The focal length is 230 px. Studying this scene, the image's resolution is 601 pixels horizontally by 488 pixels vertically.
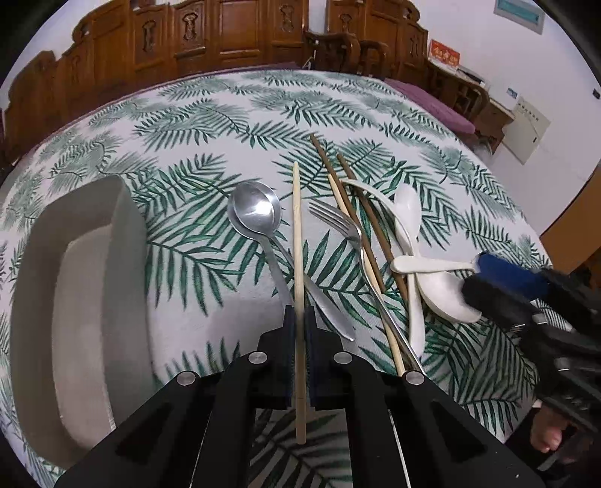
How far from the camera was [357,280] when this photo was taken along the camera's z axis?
167 millimetres

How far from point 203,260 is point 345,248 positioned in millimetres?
109

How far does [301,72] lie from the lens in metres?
0.470

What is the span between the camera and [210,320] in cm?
14.0

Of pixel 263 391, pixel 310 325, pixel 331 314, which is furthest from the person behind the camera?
pixel 331 314

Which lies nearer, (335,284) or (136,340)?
(136,340)

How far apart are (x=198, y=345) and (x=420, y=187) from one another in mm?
273

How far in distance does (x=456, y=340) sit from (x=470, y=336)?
19 mm

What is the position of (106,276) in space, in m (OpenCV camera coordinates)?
(-0.105, 0.012, 0.092)

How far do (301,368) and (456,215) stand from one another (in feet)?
0.777

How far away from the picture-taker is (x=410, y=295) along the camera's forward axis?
0.155 m

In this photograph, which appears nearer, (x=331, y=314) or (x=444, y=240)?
(x=331, y=314)

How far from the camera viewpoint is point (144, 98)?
1.173 ft

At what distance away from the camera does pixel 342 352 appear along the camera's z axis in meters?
0.083

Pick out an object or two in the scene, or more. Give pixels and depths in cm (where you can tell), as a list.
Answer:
- fork (338, 222): 19.5 cm
- leaf-print table (210, 124): 27.2 cm
- pale chopstick (298, 240)
- grey tray (90, 285)

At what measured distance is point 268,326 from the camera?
14.3cm

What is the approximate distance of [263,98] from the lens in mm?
336

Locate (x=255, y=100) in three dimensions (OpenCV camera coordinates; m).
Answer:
(-0.077, -0.266, 0.328)
